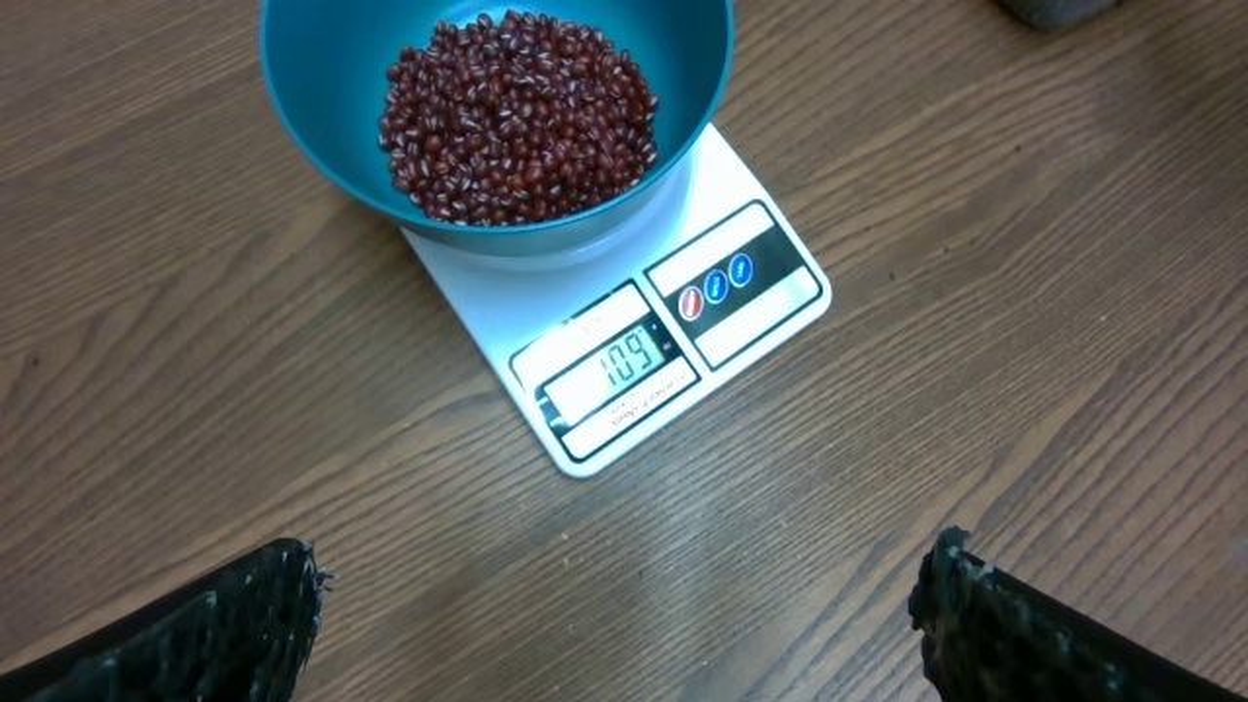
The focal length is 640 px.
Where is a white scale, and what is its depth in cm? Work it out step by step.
Position in the image: (617, 324)
Opposite edges: (489, 361), (757, 182)
Span in pixels = √((757 - 489)² + (361 - 182)²) = 322 px
Actual span ≈ 15.0 cm
Depth = focal length × actual span / span in pixels = 640 × 15.0 / 322 = 29.8 cm
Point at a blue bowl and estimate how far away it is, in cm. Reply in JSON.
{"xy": [332, 39], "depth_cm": 24.7}
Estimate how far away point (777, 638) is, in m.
0.274
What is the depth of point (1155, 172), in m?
0.338
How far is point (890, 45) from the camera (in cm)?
35.1
